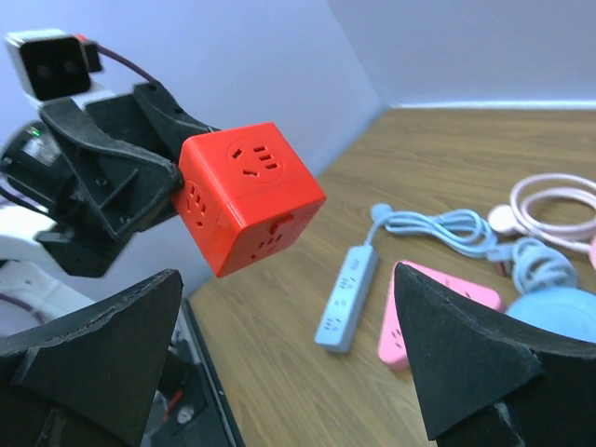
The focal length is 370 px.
Projected onto the approach axis, the distance from the fingertips to the white power strip at (336, 332) comes to 12.8 centimeters.
Relative to my fingers, the red cube socket at (249, 197) is on my left.
From the look of it, the red cube socket at (249, 197) is 18.7 centimeters from the camera.
The pink power strip at (392, 348) sits 32.4 centimeters from the gripper's fingertips.
To grasp the white power strip at (336, 332), the jaws have to slide right.
